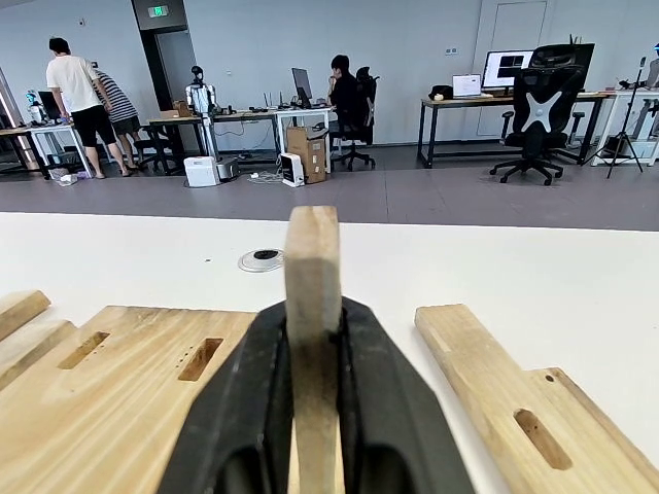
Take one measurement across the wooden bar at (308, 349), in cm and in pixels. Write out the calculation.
Physical size ≈ 1.1 cm
Edges: (289, 350), (335, 349)
Size in pixels = sqrt((335 - 289)^2 + (350 - 349)^2) = 46 px
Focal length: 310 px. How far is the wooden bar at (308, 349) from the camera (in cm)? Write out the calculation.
Depth = focal length * physical size / size in pixels = 310 * 1.1 / 46 = 7.4 cm
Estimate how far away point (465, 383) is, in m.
0.17
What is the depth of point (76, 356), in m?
0.19
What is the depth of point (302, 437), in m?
0.09
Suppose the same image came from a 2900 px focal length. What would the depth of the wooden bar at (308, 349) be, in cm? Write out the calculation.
Depth = focal length * physical size / size in pixels = 2900 * 1.1 / 46 = 69.3 cm
